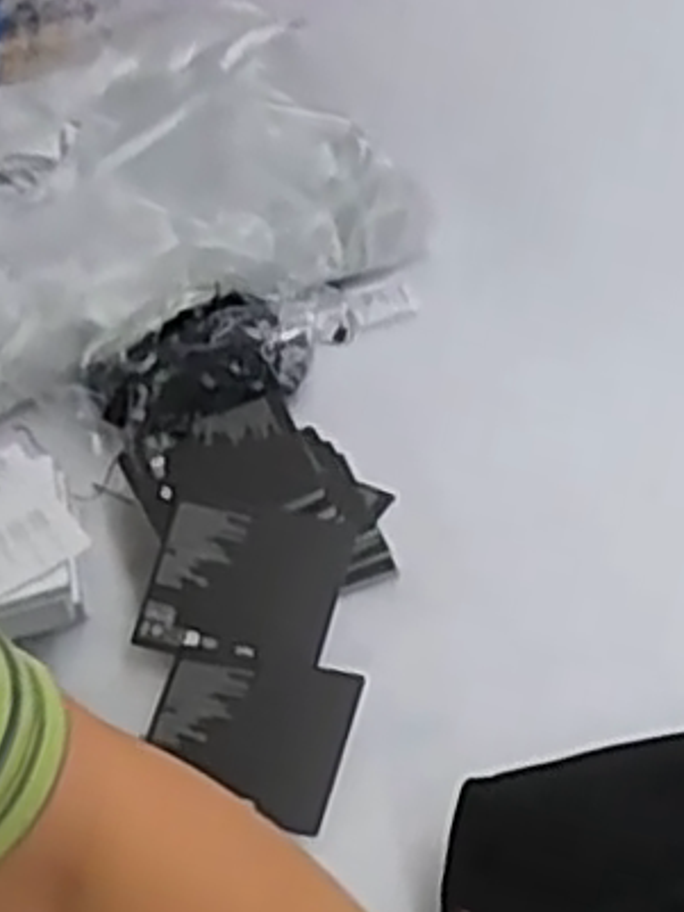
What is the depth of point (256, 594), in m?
0.708
